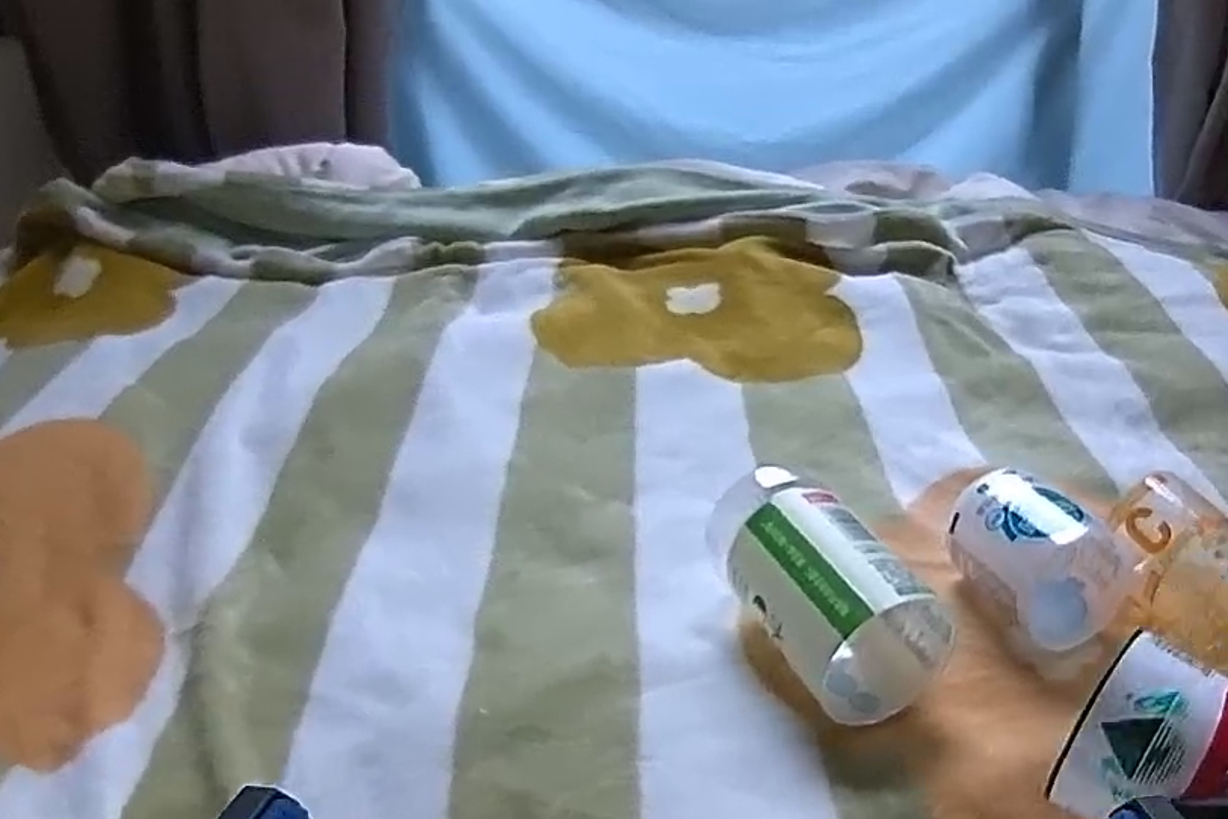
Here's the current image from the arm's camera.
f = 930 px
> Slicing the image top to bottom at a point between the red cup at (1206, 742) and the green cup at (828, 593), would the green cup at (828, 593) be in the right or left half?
Left.
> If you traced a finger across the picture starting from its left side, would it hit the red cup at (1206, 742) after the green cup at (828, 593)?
Yes.
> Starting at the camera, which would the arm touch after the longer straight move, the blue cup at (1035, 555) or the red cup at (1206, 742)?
The blue cup.
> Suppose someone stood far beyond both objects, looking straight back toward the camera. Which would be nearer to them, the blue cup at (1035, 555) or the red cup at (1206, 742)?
The blue cup.
